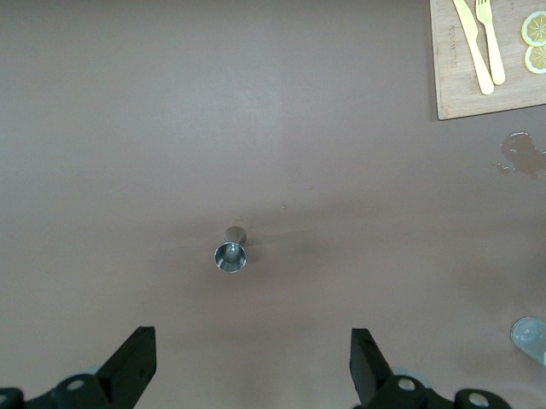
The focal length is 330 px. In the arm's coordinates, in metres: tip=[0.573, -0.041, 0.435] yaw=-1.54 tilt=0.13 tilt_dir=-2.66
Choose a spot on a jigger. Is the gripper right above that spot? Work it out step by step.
Jigger: at (231, 254)
Where the gripper would land: (256, 192)
Gap right in the picture ≈ -0.040 m
Gap up in the picture ≈ -0.080 m
Picture right, in the arm's axes = (cos(yaw), sin(yaw)) = (cos(-1.54), sin(-1.54)) = (0.031, -1.000)
Picture up, in the arm's axes = (-sin(yaw), cos(yaw)) = (1.000, 0.031)
Move = gap right × picture right + gap up × picture up = -0.040 × (0.031, -1.000) + (-0.080) × (1.000, 0.031) = (-0.081, 0.038) m
Goal = tip + move = (0.573, -0.041) + (-0.081, 0.038) = (0.492, -0.003) m
Distance to move = √((-0.081)² + 0.038²) = 0.089 m
Lined up (within 0.02 m)? 0.089 ≥ 0.02, so no
